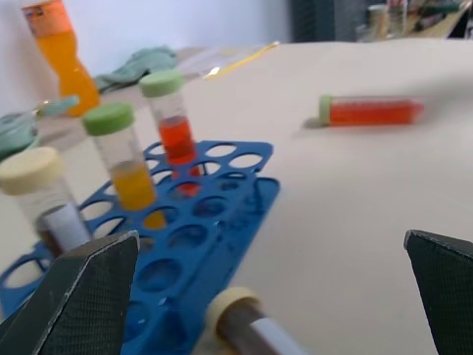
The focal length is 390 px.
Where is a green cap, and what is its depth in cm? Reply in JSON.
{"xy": [111, 118], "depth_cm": 24.1}
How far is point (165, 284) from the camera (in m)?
0.232
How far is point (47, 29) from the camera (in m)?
0.599
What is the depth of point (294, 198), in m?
0.353
